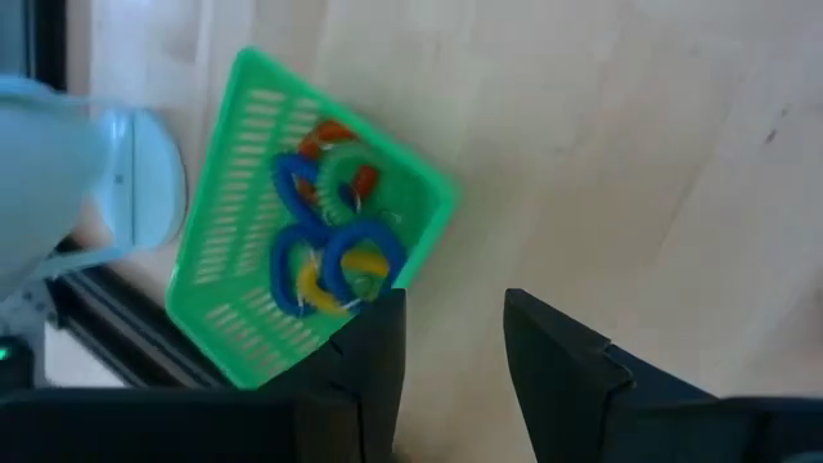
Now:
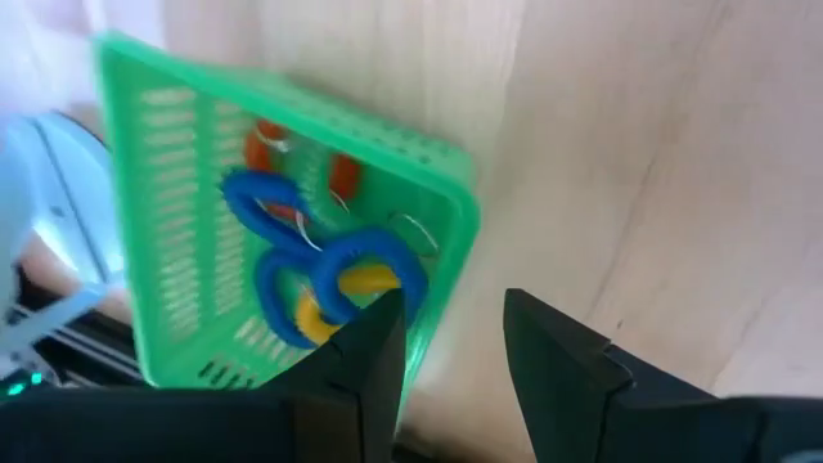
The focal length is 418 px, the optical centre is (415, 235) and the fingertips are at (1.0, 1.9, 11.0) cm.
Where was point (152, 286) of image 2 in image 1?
[198, 241]
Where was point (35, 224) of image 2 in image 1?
[99, 184]
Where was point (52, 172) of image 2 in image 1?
[128, 148]
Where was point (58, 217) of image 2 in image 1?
[117, 184]
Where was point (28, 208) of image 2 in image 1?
[101, 171]
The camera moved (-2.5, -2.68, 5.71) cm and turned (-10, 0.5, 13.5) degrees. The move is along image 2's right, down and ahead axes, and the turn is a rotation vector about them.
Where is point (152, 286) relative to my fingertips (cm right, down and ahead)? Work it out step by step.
Same point in image 1: (198, 241)
Lens distortion: small
With the camera's turn undone = (198, 241) rotated by (10, -0.5, -13.5) degrees = (192, 220)
Parallax in y = 220 − 286 = -66 px
Pixels from centre = 220 − 235 = -15 px
Depth = (focal length × move down − pixels from centre × move ahead) / parallax = (418 × (-2.68) − (-15) × 5.71) / (-66) = (-1120.24 − (-85.65)) / (-66) = -1034.59 / (-66) = 15.7 cm
Right of the camera = (x − centre x) × depth / focal length = (152 − 415) × 15.7 / 418 = -9.9 cm
Down from the camera = (y − centre y) × depth / focal length = (286 − 235) × 15.7 / 418 = 1.9 cm
Offset = (right, down, depth) − fingertips = (-9.9, 1.9, 15.7) − (1.0, 1.9, 11.0) = (-10.9, 0.0, 4.7) cm
Between the fingers? no
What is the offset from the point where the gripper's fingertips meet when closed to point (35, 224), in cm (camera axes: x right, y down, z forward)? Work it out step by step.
Same point in image 1: (99, 184)
Lens distortion: small
With the camera's turn undone = (99, 184) rotated by (10, -0.5, -13.5) degrees = (74, 187)
Parallax in x = 74 − 35 = 39 px
Pixels from centre = 74 − 415 = -341 px
Depth = (focal length × move right − pixels from centre × move ahead) / parallax = (418 × (-2.5) − (-341) × 5.71) / 39 = (-1045 − (-1947.11)) / 39 = 902.11 / 39 = 23.1 cm
Right of the camera ≈ -21.3 cm
Down from the camera ≈ -0.6 cm
Offset = (right, down, depth) − fingertips = (-21.3, -0.6, 23.1) − (1.0, 1.9, 11.0) = (-22.3, -2.5, 12.1) cm
Between the fingers? no
